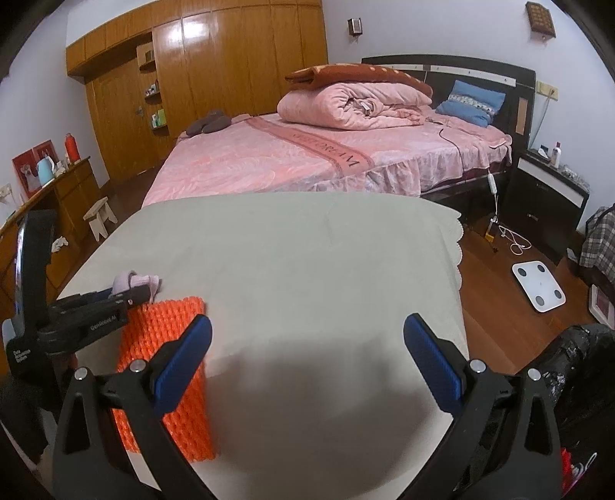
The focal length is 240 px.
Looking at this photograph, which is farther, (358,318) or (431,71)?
(431,71)

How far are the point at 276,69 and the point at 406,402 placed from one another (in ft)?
11.157

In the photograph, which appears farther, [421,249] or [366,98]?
[366,98]

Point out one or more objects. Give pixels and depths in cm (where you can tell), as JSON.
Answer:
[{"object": "pink bed", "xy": [307, 153], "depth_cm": 72.0}, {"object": "black-lined trash bin", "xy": [577, 369]}]

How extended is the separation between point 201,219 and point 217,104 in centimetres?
291.4

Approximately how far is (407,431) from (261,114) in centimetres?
330.5

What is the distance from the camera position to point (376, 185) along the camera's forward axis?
72.7 centimetres

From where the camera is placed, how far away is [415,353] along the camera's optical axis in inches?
3.67

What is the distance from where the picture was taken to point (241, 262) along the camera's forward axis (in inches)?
9.78

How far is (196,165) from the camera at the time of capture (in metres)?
0.769

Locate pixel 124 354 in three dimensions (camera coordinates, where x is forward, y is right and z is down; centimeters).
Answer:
(14.8, -16.5, 9.1)

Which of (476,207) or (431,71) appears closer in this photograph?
(476,207)

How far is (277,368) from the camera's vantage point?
0.515 feet

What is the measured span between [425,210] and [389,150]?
1.750 ft

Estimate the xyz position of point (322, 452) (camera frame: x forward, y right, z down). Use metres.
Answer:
(0.107, 0.009, 0.125)

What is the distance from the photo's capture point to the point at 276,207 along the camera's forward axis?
0.323m

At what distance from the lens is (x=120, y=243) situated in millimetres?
312

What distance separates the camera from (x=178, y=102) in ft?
7.051
